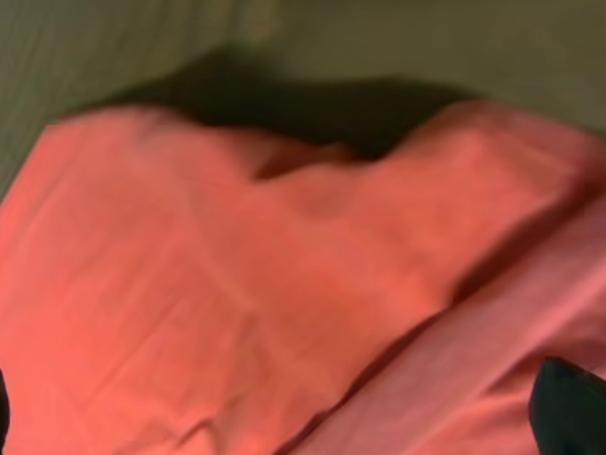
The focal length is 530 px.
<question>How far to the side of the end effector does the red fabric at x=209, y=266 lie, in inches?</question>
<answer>Left by 1.2 in.</answer>
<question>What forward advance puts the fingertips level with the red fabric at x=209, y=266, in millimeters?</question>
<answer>180 mm.</answer>
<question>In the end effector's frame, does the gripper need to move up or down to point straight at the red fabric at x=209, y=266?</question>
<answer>Down.</answer>
